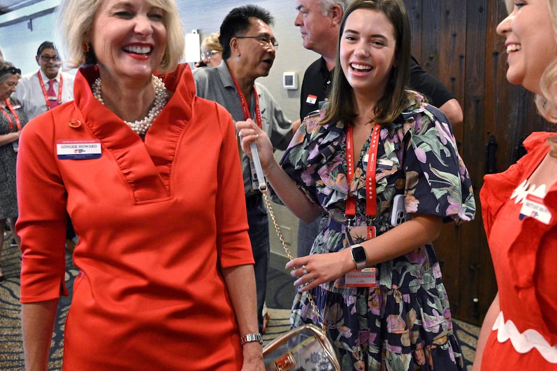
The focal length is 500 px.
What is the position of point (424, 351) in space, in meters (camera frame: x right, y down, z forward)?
(0.42, 0.48, 1.41)

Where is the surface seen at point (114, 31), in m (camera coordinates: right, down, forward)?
(-0.36, -0.35, 1.17)

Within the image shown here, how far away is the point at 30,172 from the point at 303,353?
0.77 metres

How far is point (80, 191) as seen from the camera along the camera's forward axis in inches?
45.4

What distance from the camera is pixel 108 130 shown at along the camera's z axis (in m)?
1.18

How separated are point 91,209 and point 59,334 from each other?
2.77 metres

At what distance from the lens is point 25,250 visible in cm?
119

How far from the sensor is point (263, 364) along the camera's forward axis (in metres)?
1.29

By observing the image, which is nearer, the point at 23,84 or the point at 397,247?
the point at 397,247

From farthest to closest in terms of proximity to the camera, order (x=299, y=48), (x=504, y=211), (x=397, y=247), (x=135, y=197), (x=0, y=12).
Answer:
(x=0, y=12) → (x=299, y=48) → (x=397, y=247) → (x=135, y=197) → (x=504, y=211)

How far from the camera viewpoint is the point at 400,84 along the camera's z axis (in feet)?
4.90

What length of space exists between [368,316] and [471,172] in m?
2.10

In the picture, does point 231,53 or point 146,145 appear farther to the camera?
point 231,53

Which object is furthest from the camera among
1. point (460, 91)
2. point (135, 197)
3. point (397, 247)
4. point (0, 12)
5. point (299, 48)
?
point (0, 12)

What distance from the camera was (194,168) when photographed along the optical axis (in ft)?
3.97

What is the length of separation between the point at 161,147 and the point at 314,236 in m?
1.25

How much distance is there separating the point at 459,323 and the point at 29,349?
9.29 ft

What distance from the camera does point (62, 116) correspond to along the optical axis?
1197 mm

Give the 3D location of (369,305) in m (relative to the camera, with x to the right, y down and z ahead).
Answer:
(0.26, 0.35, 1.43)

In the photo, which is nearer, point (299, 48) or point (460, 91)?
point (460, 91)

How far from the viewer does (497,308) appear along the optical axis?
0.98 meters

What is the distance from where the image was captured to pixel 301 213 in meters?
1.68

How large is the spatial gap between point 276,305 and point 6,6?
8006 millimetres
